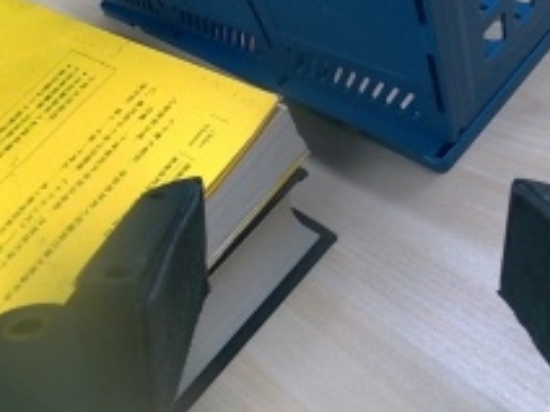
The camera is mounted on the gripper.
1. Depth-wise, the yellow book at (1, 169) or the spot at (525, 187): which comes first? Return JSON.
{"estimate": "spot at (525, 187)"}
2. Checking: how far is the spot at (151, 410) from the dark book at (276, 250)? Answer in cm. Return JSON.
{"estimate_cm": 10.4}
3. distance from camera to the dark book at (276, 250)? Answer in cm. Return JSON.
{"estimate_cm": 17.9}
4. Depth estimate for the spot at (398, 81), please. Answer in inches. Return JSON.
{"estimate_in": 7.0}
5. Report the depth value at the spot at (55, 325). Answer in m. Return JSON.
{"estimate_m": 0.068}
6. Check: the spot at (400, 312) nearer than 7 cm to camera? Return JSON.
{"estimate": false}
